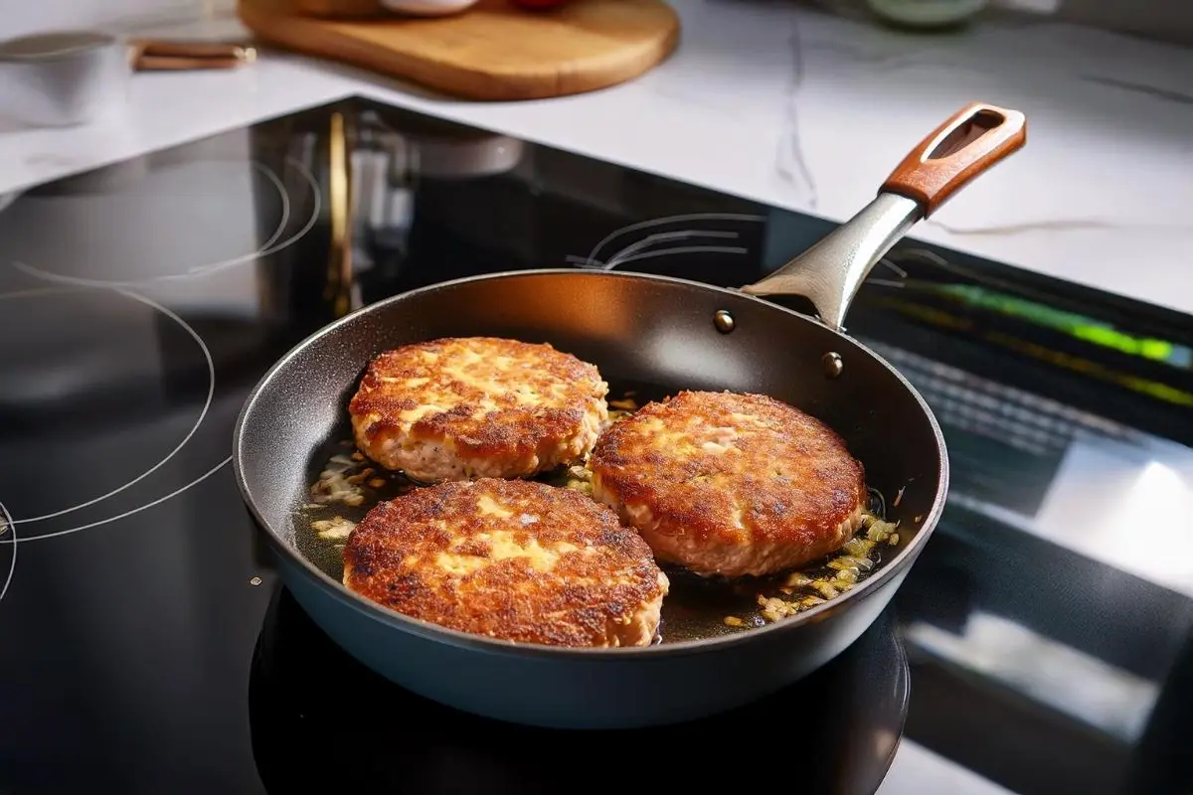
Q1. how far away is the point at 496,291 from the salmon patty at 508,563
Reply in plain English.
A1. About 190 mm apart.

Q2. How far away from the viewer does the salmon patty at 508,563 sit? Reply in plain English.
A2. Somewhere near 588 mm.

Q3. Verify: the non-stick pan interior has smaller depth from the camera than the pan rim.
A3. No.

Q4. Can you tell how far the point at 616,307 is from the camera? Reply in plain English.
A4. Roughly 755 mm.

